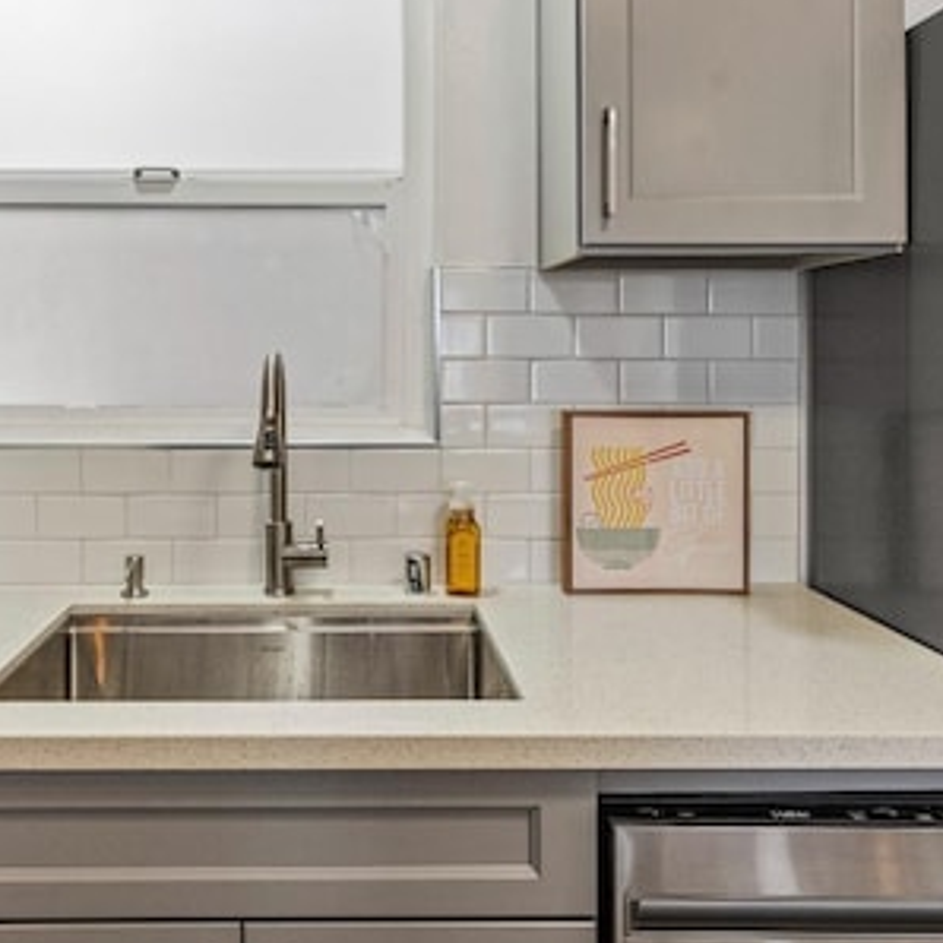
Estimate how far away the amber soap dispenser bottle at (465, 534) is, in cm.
206.9
